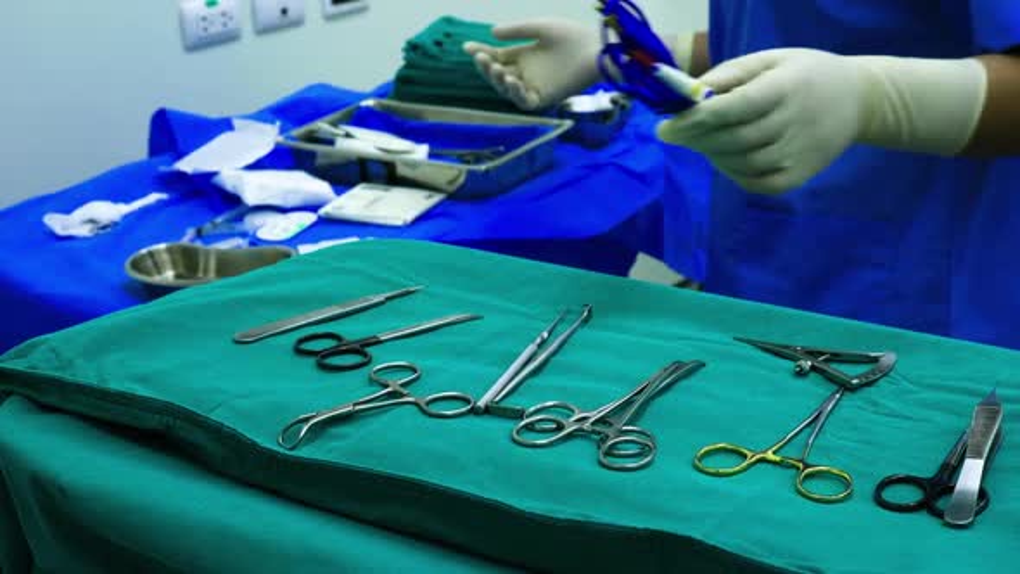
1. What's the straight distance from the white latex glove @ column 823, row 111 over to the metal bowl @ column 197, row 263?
22.8 in.
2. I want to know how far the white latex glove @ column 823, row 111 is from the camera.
50.4 in.
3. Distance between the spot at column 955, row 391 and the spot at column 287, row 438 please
16.4 in.
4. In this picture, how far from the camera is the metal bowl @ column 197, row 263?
59.1 in.
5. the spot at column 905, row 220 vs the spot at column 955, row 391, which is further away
The spot at column 905, row 220.
